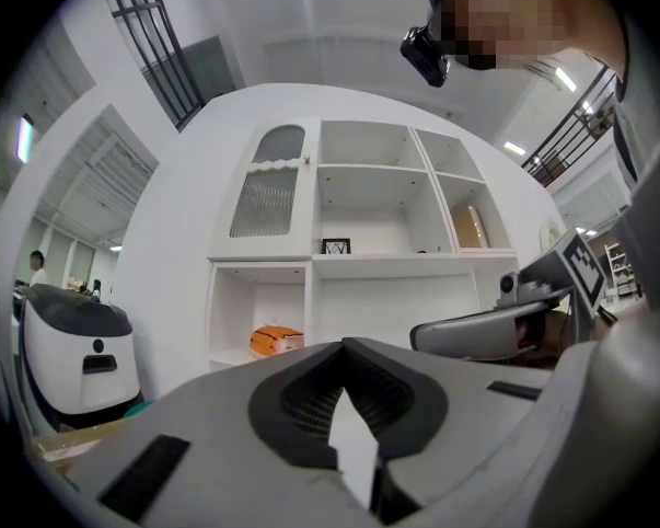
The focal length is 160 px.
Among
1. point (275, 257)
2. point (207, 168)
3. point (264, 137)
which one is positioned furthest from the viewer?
point (207, 168)

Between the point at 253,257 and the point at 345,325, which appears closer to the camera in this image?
the point at 253,257

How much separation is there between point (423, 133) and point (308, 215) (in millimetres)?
670

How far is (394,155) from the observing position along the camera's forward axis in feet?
2.300

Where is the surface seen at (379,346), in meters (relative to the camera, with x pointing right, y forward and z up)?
(0.030, 0.094, -0.051)

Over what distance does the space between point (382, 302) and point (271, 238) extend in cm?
44.3

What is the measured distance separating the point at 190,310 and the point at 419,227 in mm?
1007

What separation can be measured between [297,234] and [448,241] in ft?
1.374

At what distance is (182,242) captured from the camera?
2.237 feet

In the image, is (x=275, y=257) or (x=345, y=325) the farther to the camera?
(x=345, y=325)

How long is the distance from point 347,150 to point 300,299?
70.6 cm

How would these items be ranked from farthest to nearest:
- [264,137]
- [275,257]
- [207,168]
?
1. [207,168]
2. [264,137]
3. [275,257]

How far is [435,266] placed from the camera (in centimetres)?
46.8

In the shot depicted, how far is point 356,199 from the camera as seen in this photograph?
2.076ft

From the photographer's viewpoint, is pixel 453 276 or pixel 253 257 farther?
pixel 453 276

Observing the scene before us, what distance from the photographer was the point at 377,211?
0.690 meters

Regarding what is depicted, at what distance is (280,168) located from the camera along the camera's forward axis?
47.5 cm

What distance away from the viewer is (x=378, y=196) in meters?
0.611

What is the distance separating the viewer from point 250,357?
1.238 ft

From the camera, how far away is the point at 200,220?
706mm

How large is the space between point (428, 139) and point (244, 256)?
35.09 inches

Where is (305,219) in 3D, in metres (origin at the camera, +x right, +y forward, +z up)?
(-0.062, 0.414, 0.114)

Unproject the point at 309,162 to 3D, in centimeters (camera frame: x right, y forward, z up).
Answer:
(-6.6, 47.2, 32.0)
